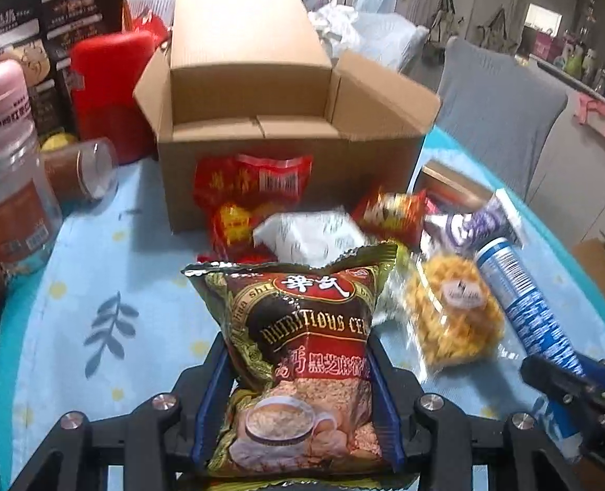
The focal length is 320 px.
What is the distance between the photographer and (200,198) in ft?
0.74

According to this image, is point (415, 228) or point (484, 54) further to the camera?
point (484, 54)

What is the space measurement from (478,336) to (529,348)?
0.166ft

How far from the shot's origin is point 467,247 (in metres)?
0.25

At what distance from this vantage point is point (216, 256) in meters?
0.23

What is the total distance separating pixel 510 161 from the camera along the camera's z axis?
2.736ft

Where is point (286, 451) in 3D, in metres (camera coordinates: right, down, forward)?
(-0.004, 0.050, 0.067)

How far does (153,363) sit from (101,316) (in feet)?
0.18

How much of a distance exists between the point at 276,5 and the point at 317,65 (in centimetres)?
17.3

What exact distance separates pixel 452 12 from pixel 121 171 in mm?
2310

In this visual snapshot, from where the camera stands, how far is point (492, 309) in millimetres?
206

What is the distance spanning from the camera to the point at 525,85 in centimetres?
75.0

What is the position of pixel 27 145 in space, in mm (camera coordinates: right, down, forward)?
(-201, -76, 163)

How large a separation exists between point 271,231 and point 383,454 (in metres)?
0.17

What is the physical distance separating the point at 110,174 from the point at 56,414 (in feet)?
0.77

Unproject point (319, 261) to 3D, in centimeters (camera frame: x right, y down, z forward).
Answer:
(1.1, 1.0, 19.7)

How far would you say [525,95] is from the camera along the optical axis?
0.76 meters

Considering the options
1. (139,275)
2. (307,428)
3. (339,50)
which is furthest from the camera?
(339,50)

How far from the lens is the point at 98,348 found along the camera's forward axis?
17.0cm

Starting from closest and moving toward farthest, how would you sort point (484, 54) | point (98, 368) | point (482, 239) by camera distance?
1. point (98, 368)
2. point (482, 239)
3. point (484, 54)

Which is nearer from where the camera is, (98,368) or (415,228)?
(98,368)

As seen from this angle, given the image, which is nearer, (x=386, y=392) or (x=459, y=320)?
(x=386, y=392)

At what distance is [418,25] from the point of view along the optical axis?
5.318 ft
